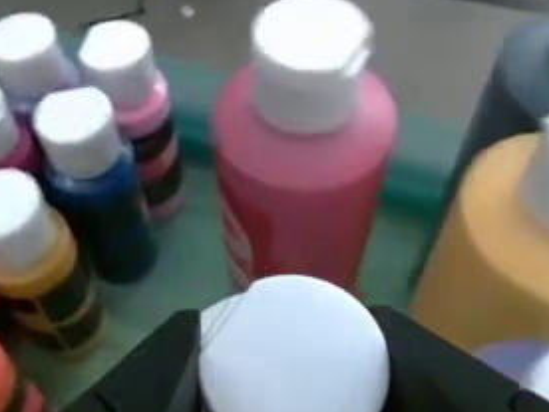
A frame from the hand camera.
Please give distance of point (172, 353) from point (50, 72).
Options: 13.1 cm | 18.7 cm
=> 18.7 cm
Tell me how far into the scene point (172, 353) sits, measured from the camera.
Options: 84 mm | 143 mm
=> 84 mm
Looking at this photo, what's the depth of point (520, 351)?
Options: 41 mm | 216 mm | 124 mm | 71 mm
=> 124 mm
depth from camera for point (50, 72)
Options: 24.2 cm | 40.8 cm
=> 24.2 cm
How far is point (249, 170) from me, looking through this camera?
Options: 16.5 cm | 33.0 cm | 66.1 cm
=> 16.5 cm
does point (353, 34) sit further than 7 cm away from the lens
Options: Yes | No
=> Yes
